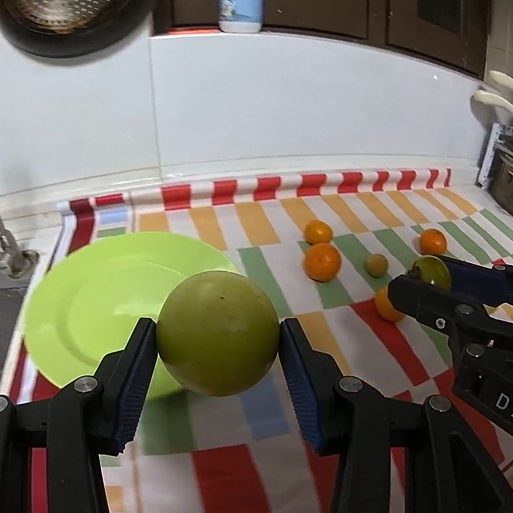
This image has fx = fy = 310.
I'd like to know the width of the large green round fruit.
about 0.044m
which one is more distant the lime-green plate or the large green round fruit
the lime-green plate
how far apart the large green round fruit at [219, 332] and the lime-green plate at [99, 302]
about 0.233m
